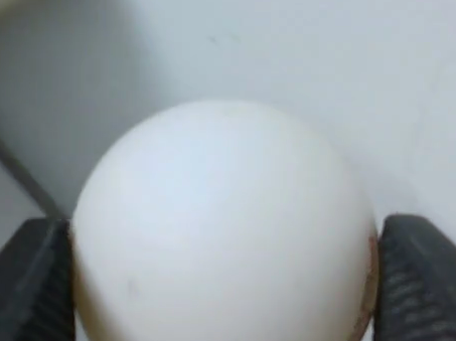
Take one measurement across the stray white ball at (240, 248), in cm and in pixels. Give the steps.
Real size ≈ 3.5 cm
Edges: (73, 248), (374, 248)
Apparent size = 374 − 73 = 301 px
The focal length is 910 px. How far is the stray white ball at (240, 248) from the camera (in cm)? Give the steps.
Depth = focal length × real size ÷ apparent size = 910 × 3.5 ÷ 301 = 10.6 cm
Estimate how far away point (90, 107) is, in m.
0.20
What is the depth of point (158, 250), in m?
0.10
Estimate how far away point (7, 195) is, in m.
0.22
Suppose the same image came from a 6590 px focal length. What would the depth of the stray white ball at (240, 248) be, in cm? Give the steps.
Depth = focal length × real size ÷ apparent size = 6590 × 3.5 ÷ 301 = 76.6 cm
